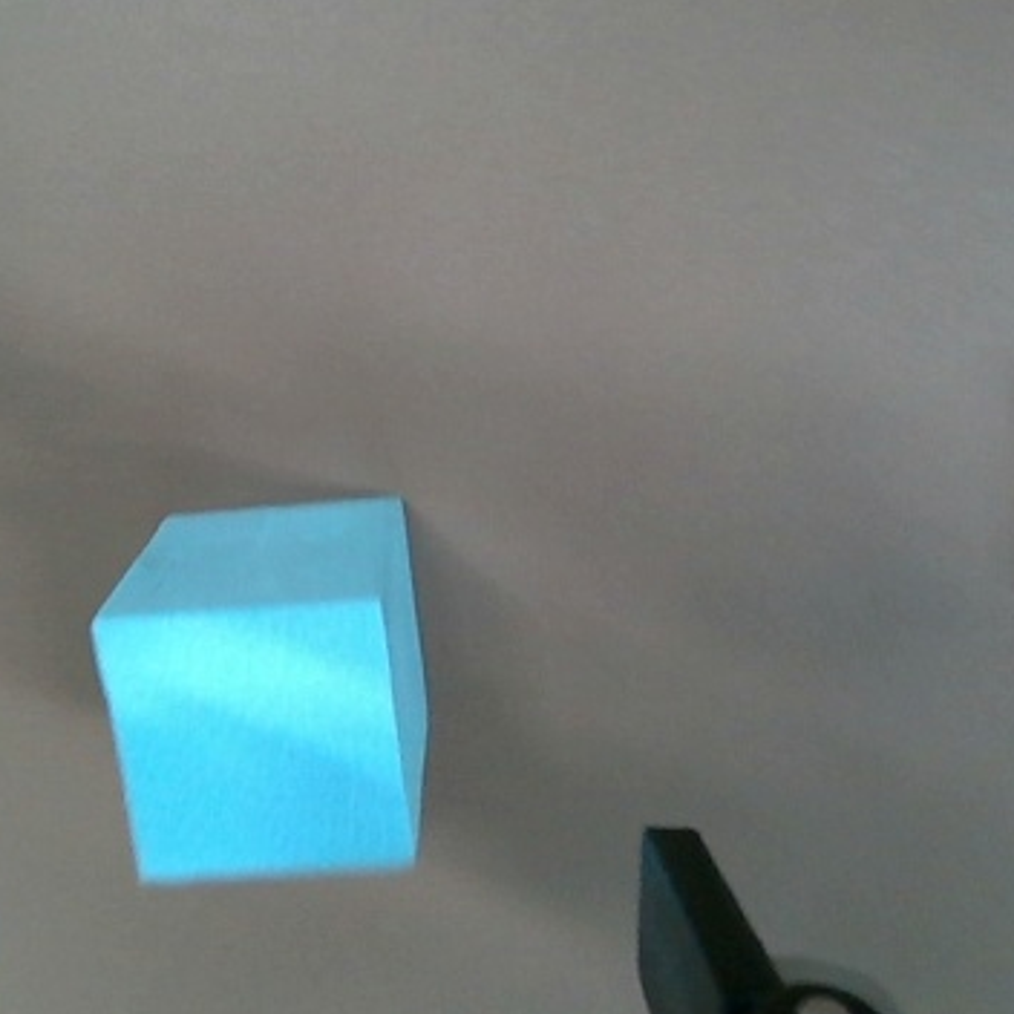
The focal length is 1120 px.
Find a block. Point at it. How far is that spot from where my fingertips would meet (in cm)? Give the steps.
Where the fingertips would meet: pixel (322, 851), depth ~ 16.4 cm
Block: pixel (257, 640), depth ~ 21.5 cm
Ahead = object depth - fingertip depth = 21.5 - 16.4 = 5.1 cm
Right of the fingertips ~ -1.6 cm
Down from the fingertips ~ -2.2 cm
Total distance = sqrt(ahead**2 + right**2 + down**2) = sqrt(5.1**2 + (-1.6)**2 + (-2.2)**2) = 5.8 cm
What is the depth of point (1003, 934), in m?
0.298
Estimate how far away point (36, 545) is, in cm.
27.6
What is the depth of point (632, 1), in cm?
23.7
